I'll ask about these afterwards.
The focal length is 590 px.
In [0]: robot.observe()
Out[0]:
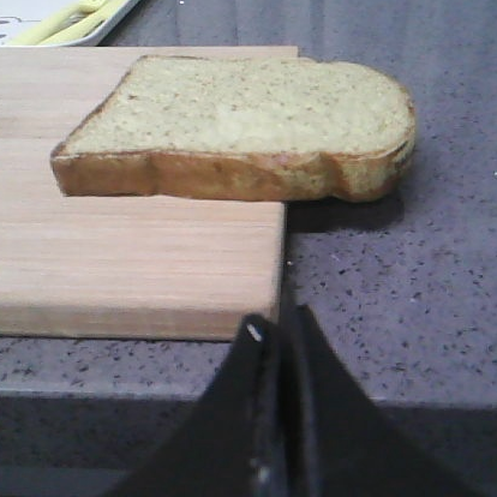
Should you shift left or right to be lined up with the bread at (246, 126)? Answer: For the bread at (246, 126), it's left.
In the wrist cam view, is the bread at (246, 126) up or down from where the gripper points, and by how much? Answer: Go 1 centimetre up.
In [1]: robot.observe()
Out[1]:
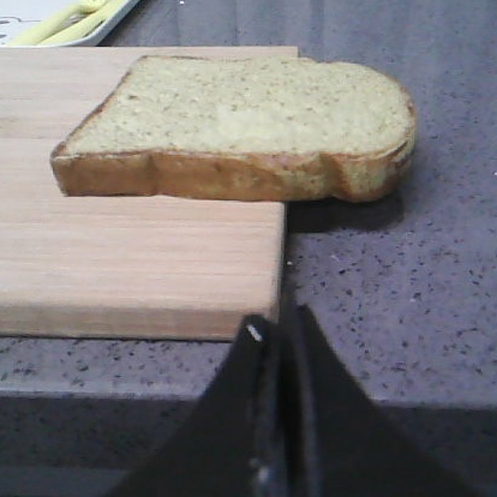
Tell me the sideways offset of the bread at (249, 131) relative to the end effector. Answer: That's 1 centimetre left.
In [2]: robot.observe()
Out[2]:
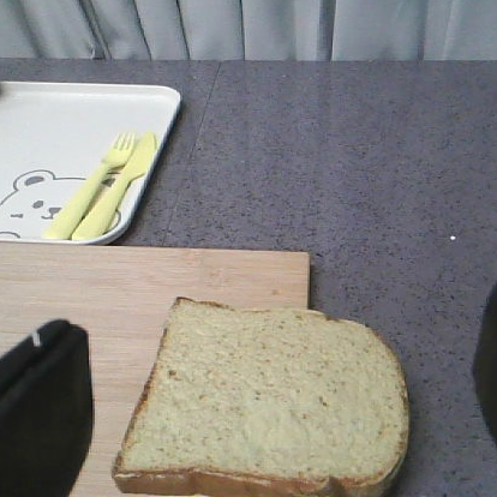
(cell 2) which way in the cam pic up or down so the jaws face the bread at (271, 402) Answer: Down, in the image.
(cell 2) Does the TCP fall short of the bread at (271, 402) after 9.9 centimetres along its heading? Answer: yes
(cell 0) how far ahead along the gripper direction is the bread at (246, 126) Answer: About 14 centimetres.
